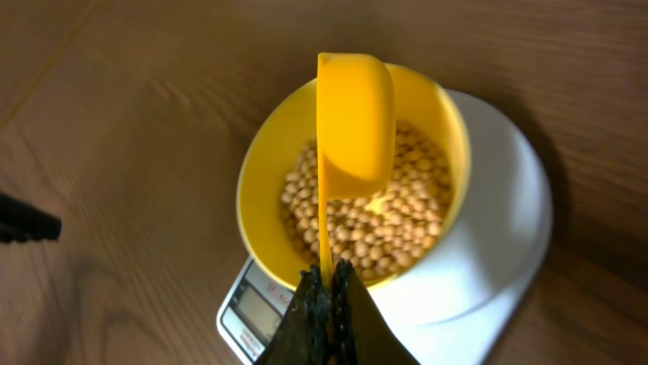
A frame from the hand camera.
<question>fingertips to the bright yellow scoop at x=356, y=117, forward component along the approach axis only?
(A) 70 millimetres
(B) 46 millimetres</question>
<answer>(B)</answer>
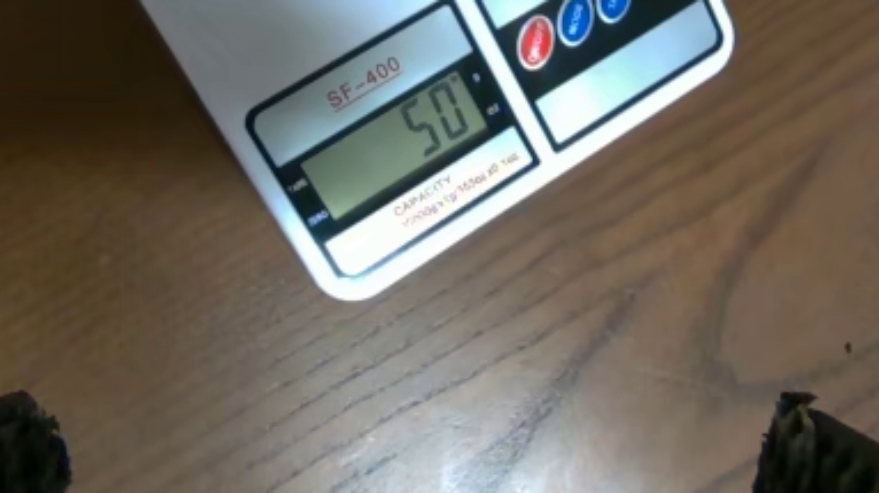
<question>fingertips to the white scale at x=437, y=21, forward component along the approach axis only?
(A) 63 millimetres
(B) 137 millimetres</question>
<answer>(B)</answer>
